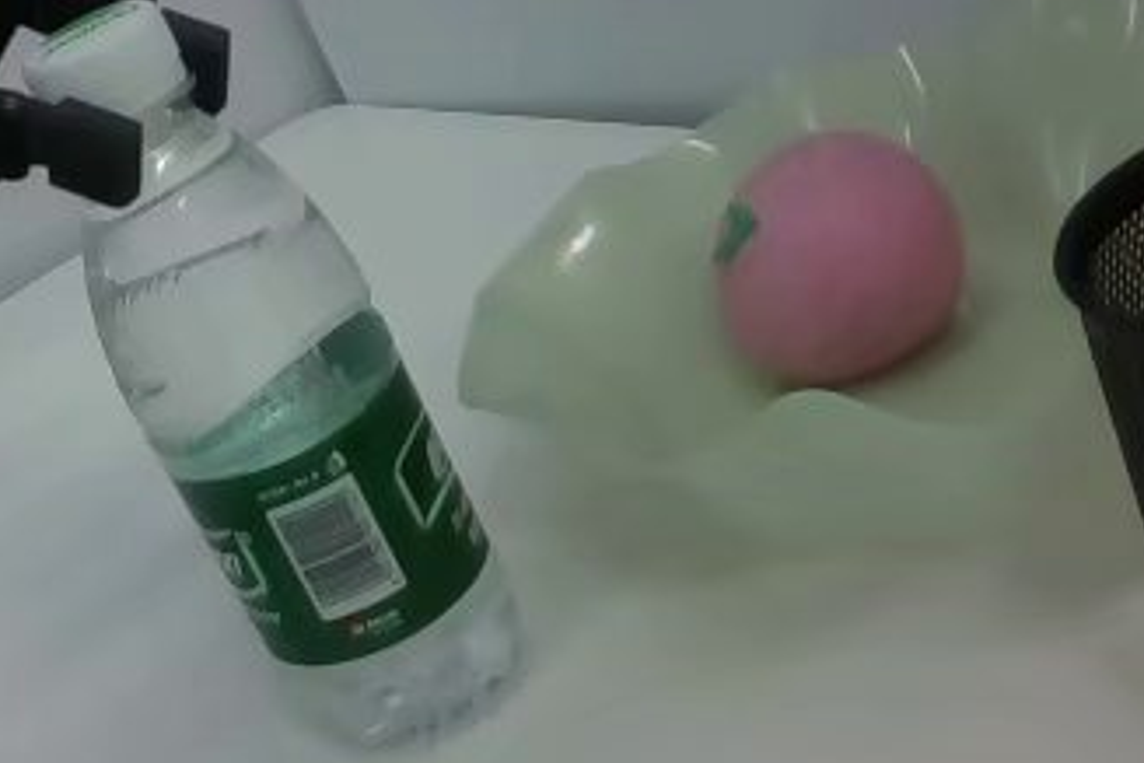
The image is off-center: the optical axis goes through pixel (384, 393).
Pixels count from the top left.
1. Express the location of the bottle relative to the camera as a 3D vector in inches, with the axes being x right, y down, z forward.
[-1.2, -0.4, 17.7]
